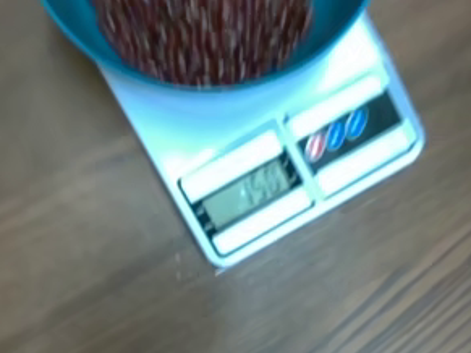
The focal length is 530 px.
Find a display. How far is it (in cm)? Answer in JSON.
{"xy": [266, 182], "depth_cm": 32.1}
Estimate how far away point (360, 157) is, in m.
0.325
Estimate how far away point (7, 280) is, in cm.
32.9
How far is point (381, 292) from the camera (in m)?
0.344
